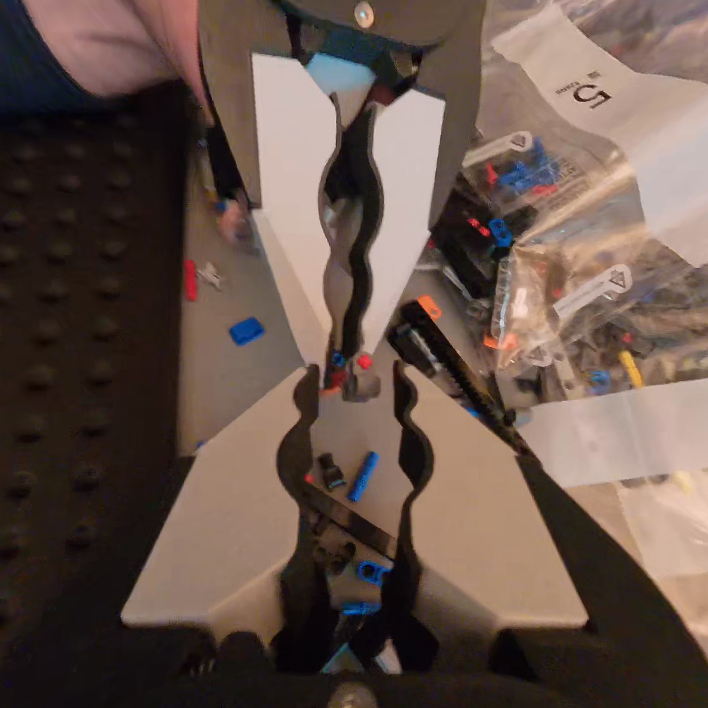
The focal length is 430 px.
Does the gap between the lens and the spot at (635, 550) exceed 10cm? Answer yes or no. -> Yes
